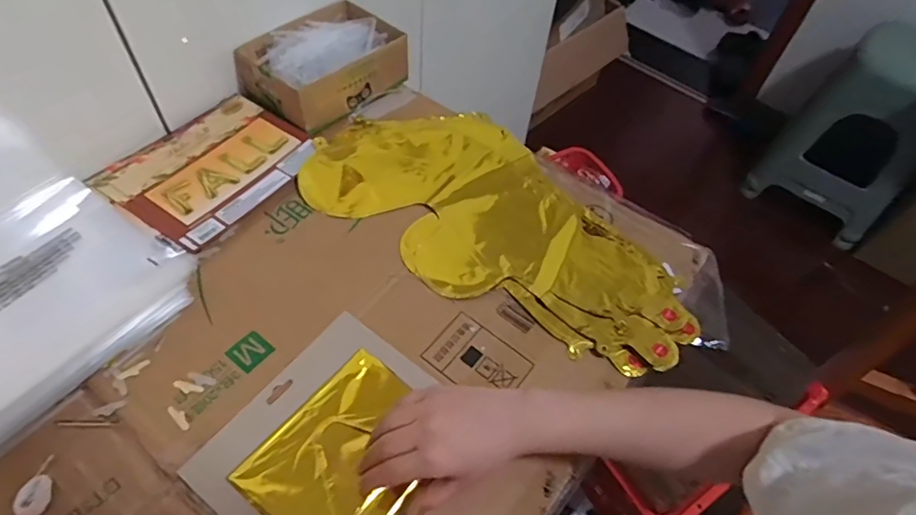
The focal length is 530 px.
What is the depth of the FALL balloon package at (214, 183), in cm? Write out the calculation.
Edge pixels: (87, 183), (313, 146)
Physical span ≈ 26.5 cm
Span in the image = √((313 - 87)² + (183 - 146)²) = 229 px
Distance = focal length × physical span / span in the image = 530 × 26.5 / 229 = 61.3 cm
